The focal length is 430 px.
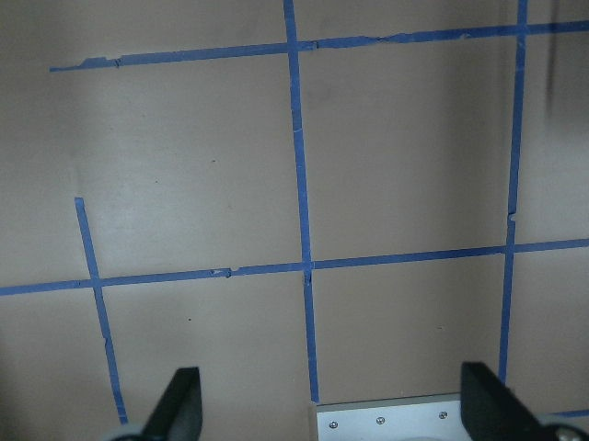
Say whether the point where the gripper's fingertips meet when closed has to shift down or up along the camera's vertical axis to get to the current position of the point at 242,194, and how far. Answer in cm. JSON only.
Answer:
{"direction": "up", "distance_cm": 8.6}

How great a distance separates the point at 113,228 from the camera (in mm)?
478

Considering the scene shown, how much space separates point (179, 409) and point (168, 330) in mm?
420

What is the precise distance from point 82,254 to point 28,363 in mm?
164

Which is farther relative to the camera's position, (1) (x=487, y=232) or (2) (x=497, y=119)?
(1) (x=487, y=232)

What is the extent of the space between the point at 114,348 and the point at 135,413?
0.314ft

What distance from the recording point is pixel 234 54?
43.7cm

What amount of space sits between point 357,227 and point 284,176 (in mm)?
102

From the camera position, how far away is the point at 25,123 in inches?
17.57

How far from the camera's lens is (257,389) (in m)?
0.537

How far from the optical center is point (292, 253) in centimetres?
49.3

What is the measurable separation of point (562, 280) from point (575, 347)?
0.098 meters

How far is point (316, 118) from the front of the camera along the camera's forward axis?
456mm

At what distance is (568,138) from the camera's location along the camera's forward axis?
1.540 ft

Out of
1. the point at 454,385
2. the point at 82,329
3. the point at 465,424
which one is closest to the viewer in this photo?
the point at 465,424

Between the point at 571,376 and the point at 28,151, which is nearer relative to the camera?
the point at 28,151

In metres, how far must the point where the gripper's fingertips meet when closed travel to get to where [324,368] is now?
0.396

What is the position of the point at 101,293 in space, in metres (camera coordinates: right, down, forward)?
(-0.232, 0.089, 0.498)

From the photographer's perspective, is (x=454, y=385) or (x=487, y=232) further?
(x=454, y=385)

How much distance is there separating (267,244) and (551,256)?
1.107 feet

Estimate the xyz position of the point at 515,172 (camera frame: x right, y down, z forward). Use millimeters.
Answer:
(243, -51, 477)

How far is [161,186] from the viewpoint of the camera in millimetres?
468

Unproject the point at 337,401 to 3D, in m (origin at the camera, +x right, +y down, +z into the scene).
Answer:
(0.048, 0.236, 0.545)

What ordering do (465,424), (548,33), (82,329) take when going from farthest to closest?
(82,329), (548,33), (465,424)

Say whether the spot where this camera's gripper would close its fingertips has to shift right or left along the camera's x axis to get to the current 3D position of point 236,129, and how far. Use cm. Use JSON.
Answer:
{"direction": "left", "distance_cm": 7.9}

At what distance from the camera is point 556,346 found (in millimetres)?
535

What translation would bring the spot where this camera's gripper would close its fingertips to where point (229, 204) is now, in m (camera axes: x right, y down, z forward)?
(-0.089, -0.075, 0.316)
